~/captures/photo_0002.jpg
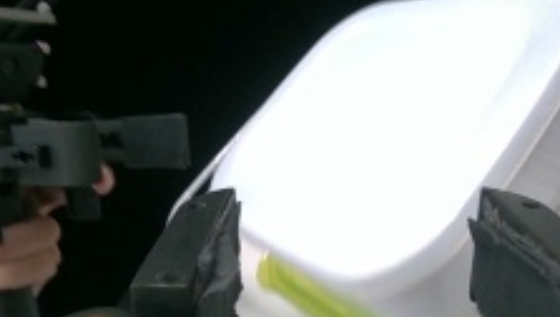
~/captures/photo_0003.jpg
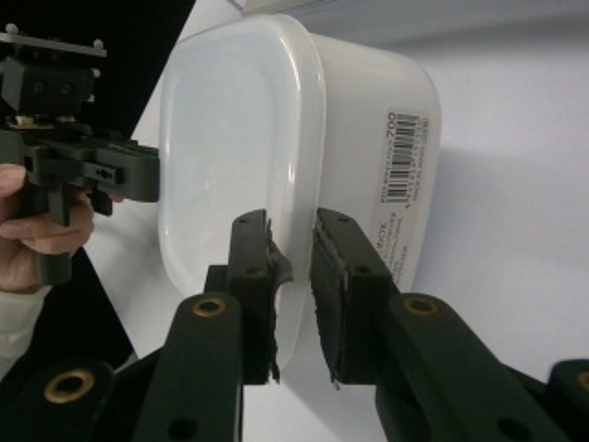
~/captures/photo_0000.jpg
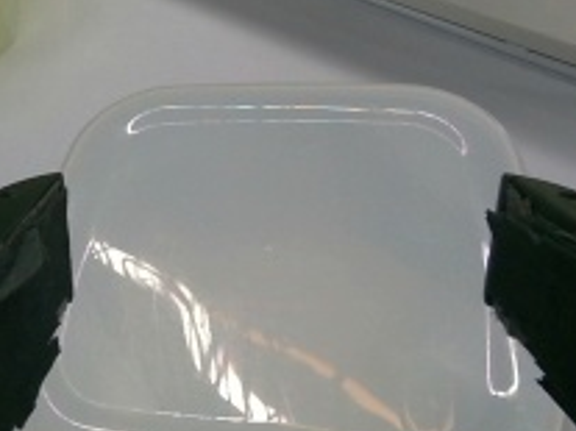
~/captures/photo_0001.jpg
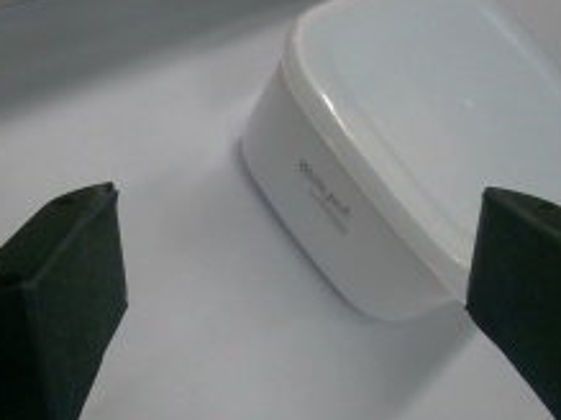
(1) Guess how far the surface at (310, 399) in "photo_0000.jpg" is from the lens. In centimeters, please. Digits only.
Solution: 19.6
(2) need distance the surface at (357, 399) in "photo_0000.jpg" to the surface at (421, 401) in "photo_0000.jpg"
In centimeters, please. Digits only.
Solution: 1.9
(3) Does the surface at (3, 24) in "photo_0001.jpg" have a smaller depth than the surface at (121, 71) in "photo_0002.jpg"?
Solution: yes
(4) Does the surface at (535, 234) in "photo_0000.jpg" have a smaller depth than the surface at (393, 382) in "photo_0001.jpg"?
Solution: yes
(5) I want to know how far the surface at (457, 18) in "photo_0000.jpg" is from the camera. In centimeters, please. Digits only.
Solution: 27.6
